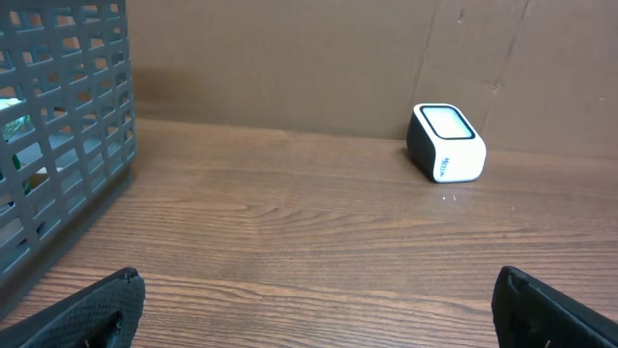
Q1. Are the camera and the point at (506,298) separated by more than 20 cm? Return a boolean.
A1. false

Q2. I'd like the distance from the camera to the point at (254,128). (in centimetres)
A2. 61.7 cm

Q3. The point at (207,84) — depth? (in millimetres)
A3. 603 mm

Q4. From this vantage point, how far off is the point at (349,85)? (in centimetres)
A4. 58.5 cm

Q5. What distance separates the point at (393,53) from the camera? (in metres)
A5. 0.550 m

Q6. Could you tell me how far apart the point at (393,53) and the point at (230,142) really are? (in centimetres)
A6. 32.7 cm

